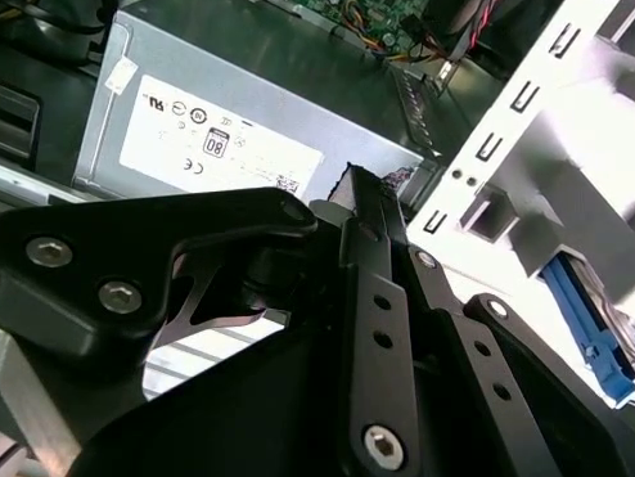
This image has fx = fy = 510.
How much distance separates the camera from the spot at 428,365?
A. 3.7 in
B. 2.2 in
A
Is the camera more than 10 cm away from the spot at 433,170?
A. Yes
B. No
A
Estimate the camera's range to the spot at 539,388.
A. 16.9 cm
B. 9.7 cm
B
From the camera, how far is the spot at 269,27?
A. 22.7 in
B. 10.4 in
B
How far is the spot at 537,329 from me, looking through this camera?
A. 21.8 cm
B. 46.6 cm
B
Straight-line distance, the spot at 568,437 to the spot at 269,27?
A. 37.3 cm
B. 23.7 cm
B
